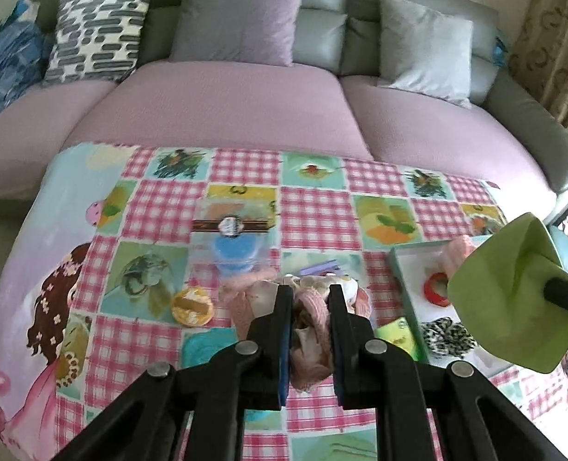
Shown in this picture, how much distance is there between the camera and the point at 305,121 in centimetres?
62.5

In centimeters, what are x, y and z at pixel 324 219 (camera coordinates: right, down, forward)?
(6.4, -1.7, 44.6)

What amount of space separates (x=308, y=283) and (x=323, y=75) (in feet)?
3.068

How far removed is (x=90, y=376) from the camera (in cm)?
25.4

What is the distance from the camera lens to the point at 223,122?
584 mm

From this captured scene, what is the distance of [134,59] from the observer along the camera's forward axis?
78.2 cm

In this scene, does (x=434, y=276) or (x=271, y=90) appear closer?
(x=434, y=276)

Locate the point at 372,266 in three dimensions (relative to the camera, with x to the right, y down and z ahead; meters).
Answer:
(0.129, 0.054, 0.401)

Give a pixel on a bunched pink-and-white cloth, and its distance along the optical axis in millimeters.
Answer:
[307, 333], 100 millimeters

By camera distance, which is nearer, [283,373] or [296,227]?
[283,373]

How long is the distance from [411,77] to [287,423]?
999 mm

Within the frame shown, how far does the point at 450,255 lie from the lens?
1.247 ft

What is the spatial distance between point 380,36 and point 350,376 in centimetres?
109.5

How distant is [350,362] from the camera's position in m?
0.071

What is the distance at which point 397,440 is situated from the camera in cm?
4.1

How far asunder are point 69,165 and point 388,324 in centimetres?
63.7

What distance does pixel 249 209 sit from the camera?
1.455 feet

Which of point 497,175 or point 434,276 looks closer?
point 434,276
